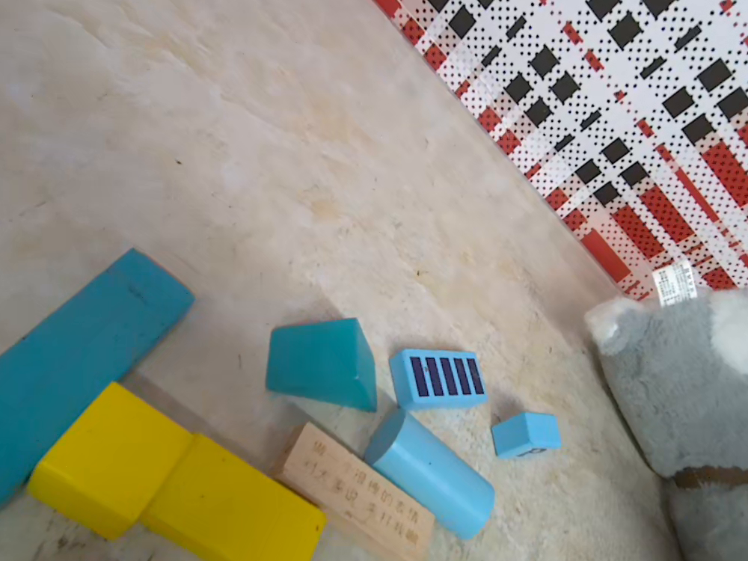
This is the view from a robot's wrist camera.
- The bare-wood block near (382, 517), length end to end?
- 0.077 m
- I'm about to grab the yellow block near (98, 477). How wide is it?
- 0.030 m
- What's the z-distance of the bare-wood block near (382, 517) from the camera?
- 0.216 m
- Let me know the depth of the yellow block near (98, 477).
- 0.145 m
